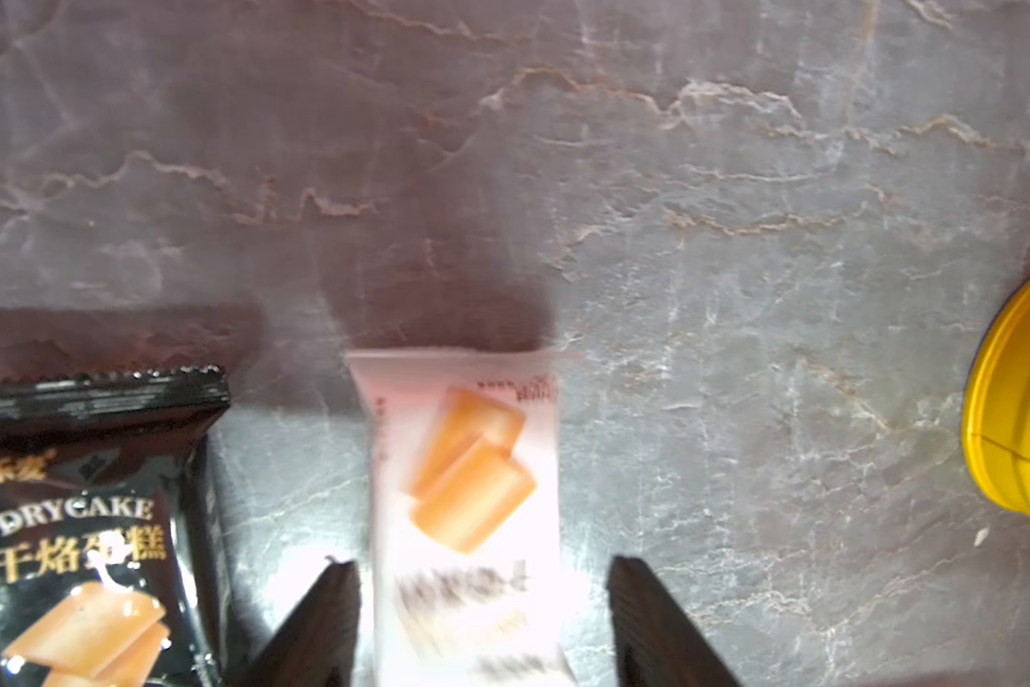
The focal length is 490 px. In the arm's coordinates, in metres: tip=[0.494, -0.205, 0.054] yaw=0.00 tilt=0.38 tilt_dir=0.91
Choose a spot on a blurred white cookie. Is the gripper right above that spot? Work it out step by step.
Blurred white cookie: at (471, 538)
Going straight down, the gripper lands at: (463, 519)
Offset right in the image ≈ 0.001 m
Offset up in the image ≈ -0.005 m
Image right, in the arm's axes = (cos(yaw), sin(yaw)) = (cos(0.00), sin(0.00)) = (1.000, 0.000)
Image up, in the arm's axes = (-sin(yaw), cos(yaw)) = (0.000, 1.000)
Move = offset right · image right + offset up · image up = 0.001 · (1.000, 0.000) + (-0.005) · (0.000, 1.000) = (0.001, -0.005) m
Goal = tip + move = (0.494, -0.205) + (0.001, -0.005) = (0.495, -0.210) m
Distance to move = √(0.001² + (-0.005)²) = 0.005 m
Lined up (within 0.02 m)? 0.005 < 0.02, so yes
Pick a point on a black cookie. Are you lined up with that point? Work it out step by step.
Black cookie: at (85, 553)
Going straight down, the gripper lands at: (463, 519)
Offset right in the image ≈ -0.077 m
Offset up in the image ≈ 0.003 m
Image right, in the arm's axes = (cos(yaw), sin(yaw)) = (cos(0.00), sin(0.00)) = (1.000, 0.000)
Image up, in the arm's axes = (-sin(yaw), cos(yaw)) = (0.000, 1.000)
Move = offset right · image right + offset up · image up = -0.077 · (1.000, 0.000) + 0.003 · (0.000, 1.000) = (-0.077, 0.003) m
Goal = tip + move = (0.494, -0.205) + (-0.077, 0.003) = (0.417, -0.202) m
Distance to move = √((-0.077)² + 0.003²) = 0.077 m
Lined up (within 0.02 m)? 0.077 ≥ 0.02, so no
